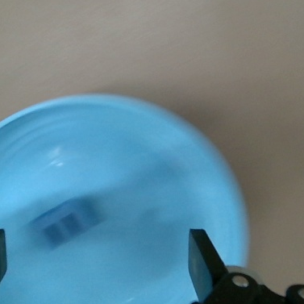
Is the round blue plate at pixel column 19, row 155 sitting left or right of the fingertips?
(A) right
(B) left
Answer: B
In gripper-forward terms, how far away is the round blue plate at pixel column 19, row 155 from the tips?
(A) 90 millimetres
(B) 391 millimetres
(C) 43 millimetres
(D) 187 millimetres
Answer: C
